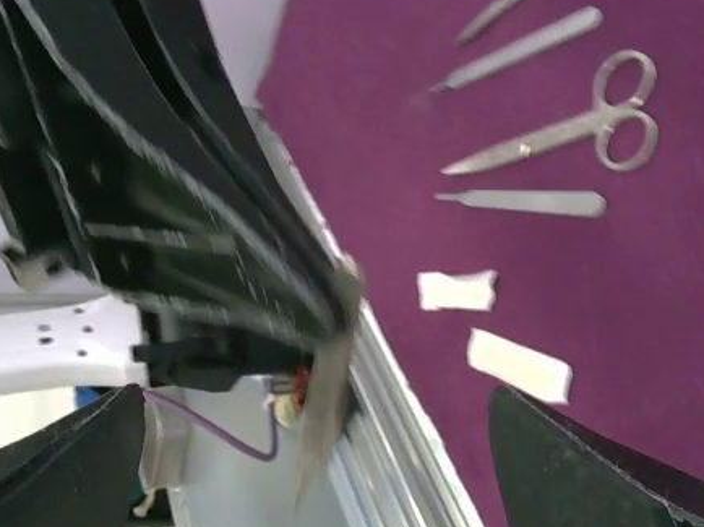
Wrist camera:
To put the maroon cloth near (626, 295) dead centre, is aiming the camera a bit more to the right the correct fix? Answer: Yes
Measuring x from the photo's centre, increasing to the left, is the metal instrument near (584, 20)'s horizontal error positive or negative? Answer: Negative
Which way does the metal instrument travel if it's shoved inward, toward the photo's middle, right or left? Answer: Left
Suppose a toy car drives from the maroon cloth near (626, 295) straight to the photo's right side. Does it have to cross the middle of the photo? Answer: No
